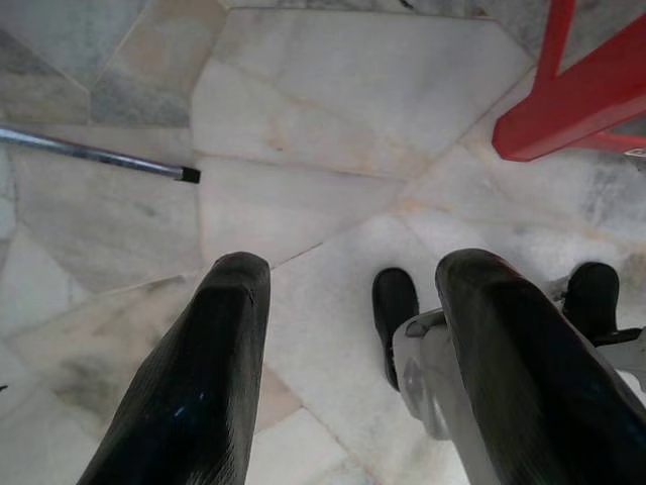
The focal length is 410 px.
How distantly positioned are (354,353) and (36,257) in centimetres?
54.2

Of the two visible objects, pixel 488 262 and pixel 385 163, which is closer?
pixel 488 262

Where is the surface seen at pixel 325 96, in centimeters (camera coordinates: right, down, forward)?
(-0.3, -22.6, 64.6)

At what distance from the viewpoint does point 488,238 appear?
2.108ft

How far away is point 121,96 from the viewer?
658 mm

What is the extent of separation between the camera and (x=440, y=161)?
642 millimetres

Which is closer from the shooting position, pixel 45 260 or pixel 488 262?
pixel 488 262

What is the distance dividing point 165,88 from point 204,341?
690mm

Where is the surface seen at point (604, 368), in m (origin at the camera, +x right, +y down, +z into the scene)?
(0.041, 0.019, 0.061)

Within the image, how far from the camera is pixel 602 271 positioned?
2.066 feet

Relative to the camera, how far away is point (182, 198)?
65.7 cm

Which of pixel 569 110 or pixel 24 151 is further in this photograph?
pixel 24 151

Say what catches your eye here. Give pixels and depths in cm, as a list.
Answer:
- thin metal rod (90,154): 53.2 cm
- pale marble floor (302,110): 64.9 cm

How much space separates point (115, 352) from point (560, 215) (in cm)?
74.1

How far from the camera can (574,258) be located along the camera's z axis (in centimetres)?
63.6

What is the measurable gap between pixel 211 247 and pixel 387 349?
12.55 inches

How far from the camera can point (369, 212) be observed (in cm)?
64.8

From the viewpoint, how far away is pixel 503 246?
2.109 feet
